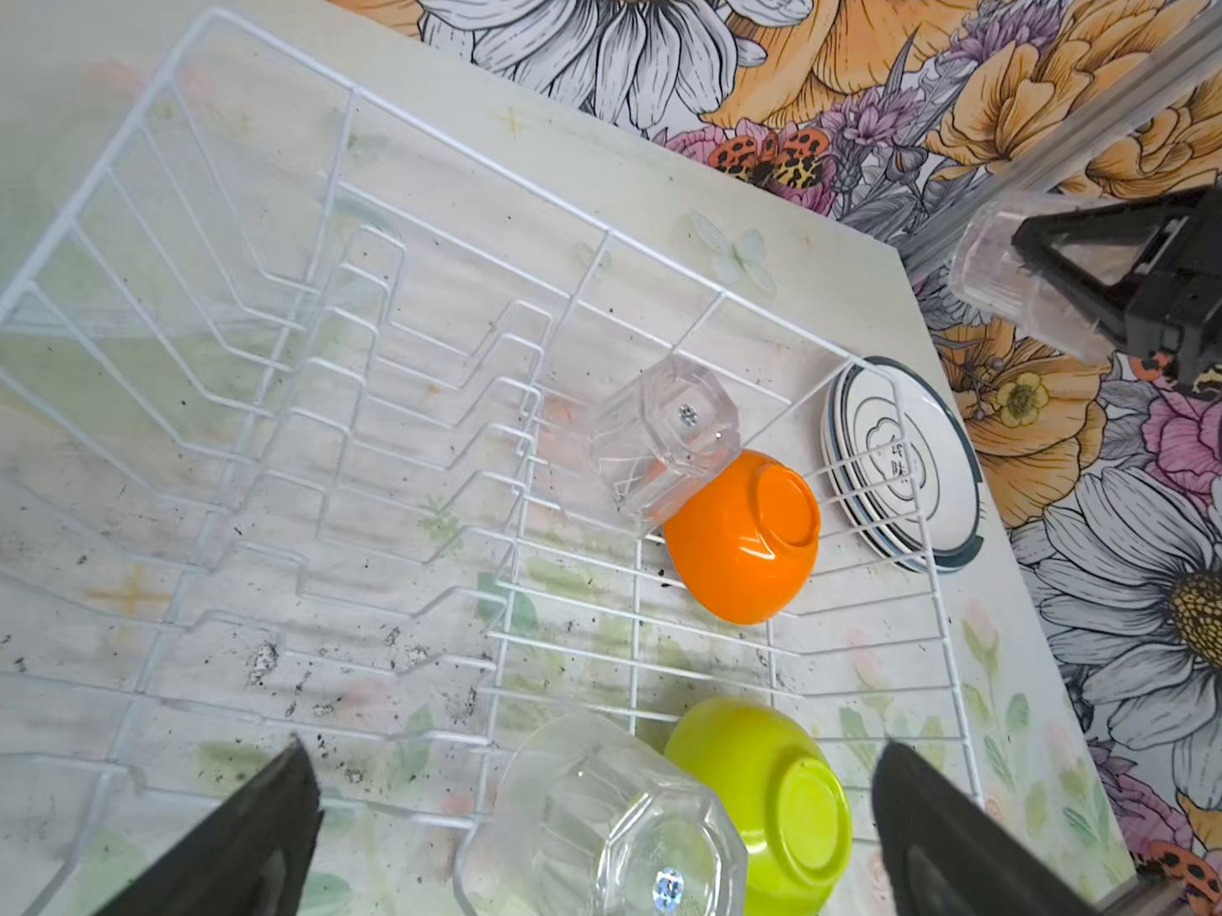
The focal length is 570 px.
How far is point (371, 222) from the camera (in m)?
0.384
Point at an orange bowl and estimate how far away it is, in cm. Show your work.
Pixel: (745, 528)
Edge pixels: (691, 592), (809, 489)
Size in the image = sqrt((809 - 691)^2 + (592 - 489)^2) = 157 px
Physical size ≈ 10.2 cm
Distance from the camera = focal length * physical size / size in the image = 570 * 10.2 / 157 = 37.0 cm
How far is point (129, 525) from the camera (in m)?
0.258
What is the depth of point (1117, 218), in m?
0.290
